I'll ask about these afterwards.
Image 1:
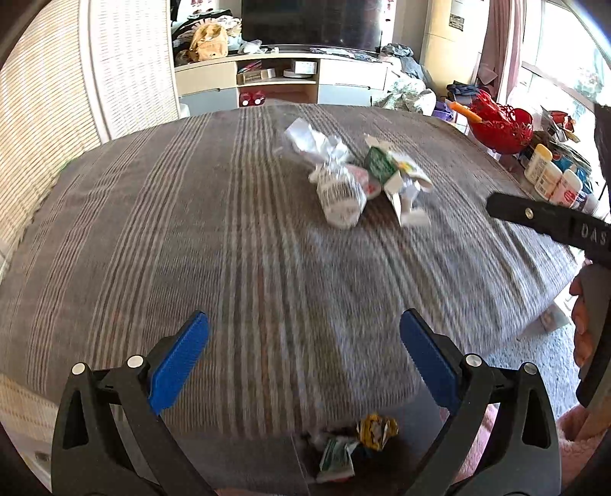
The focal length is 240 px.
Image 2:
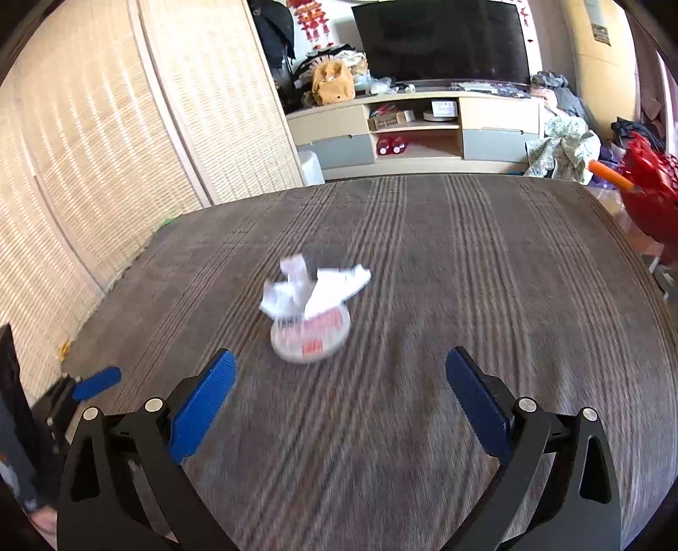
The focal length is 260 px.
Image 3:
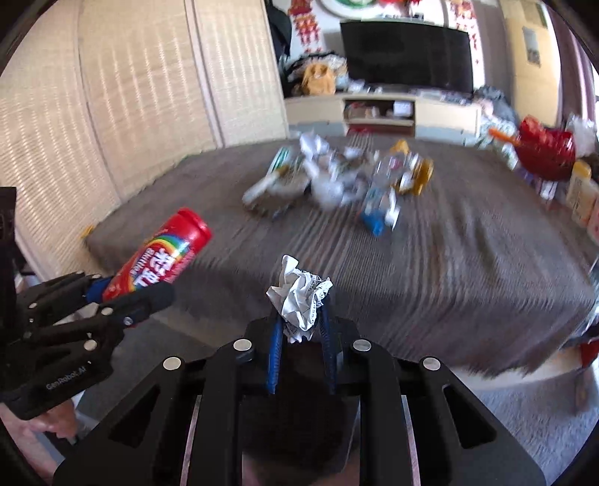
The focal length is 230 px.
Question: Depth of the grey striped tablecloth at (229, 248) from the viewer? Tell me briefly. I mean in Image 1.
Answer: The depth is 184 millimeters.

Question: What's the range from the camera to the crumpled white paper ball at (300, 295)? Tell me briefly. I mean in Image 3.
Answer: Depth: 100 millimeters.

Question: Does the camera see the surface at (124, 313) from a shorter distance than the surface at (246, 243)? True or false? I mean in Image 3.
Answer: true

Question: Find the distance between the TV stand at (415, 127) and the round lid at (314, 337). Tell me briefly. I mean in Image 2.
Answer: approx 1375 millimeters

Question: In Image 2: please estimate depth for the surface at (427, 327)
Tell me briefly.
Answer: The camera is 200 millimeters from the surface at (427, 327).

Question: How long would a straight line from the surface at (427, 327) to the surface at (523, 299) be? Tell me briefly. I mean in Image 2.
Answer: About 96 millimeters.

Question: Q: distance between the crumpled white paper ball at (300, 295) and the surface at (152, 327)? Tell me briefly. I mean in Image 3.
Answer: I get 755 millimeters.

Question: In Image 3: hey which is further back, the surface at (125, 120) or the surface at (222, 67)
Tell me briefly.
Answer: I think the surface at (222, 67).

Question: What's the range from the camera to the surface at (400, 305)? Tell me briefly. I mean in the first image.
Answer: 157 millimeters, roughly.

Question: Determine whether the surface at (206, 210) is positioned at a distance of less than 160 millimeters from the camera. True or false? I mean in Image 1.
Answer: false

